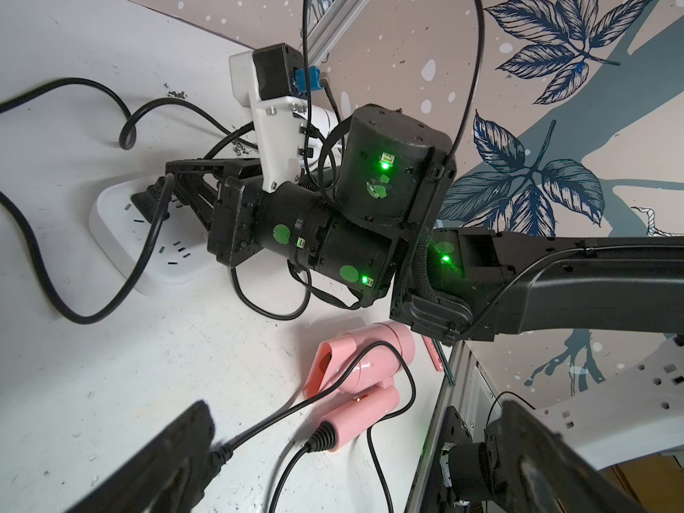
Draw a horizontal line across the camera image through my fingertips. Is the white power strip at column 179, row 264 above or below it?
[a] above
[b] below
a

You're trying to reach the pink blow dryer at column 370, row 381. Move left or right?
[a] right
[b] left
a

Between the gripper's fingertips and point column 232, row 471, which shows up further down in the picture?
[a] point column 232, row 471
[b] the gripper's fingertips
a

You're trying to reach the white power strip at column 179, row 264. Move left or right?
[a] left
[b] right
a

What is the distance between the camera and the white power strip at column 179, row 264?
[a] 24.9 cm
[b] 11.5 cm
a

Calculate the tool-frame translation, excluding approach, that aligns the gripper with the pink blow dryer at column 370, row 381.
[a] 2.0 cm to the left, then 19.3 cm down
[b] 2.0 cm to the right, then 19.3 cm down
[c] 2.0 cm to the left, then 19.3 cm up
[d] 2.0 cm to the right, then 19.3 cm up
b

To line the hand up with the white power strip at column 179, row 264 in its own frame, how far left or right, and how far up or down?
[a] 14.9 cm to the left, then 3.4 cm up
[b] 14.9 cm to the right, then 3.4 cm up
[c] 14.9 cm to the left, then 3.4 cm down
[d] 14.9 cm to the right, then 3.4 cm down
c

